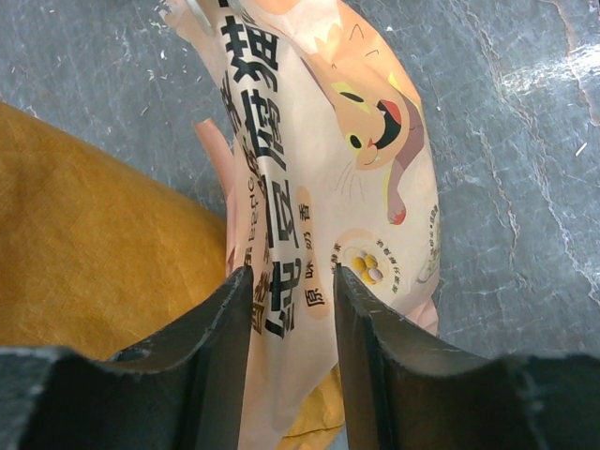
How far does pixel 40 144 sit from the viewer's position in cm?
18.7

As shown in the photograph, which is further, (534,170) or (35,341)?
(534,170)

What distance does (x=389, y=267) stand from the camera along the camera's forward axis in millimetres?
196

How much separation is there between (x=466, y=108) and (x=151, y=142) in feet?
1.003

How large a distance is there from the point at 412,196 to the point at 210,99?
241 mm

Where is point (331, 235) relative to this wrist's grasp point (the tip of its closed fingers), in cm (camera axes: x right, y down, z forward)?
(1.6, -1.4, 3.1)

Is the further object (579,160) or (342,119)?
(579,160)

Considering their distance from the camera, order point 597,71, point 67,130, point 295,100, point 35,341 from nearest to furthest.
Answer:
point 35,341, point 295,100, point 597,71, point 67,130

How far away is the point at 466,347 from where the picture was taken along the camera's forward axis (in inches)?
11.23

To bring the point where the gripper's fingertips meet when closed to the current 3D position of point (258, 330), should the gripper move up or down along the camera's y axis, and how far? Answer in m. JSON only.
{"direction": "down", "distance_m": 0.018}

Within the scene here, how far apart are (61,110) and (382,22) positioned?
402 mm

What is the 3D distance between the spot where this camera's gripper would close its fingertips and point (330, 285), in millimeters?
30

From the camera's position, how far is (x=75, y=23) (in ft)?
1.550

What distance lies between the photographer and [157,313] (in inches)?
7.22

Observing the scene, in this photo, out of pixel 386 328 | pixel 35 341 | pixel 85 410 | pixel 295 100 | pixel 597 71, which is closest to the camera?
pixel 85 410

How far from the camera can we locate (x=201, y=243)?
0.229 m

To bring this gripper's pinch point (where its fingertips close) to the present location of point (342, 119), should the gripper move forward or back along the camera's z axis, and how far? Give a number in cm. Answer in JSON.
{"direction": "forward", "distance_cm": 3.4}

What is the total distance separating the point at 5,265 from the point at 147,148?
0.303 metres

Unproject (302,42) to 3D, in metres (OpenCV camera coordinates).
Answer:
(0.001, -0.098, 0.217)

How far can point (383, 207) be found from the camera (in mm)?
205

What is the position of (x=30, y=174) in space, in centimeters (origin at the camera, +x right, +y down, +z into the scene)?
(-11.7, -2.2, 17.4)

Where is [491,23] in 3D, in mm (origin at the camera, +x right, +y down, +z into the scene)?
(128, -134, 268)

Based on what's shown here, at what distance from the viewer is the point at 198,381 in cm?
6.6

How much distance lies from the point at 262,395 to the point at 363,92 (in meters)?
0.149

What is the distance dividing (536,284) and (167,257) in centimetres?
23.1

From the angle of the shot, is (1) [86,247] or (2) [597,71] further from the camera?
(2) [597,71]

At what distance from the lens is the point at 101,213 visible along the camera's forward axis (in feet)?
0.629
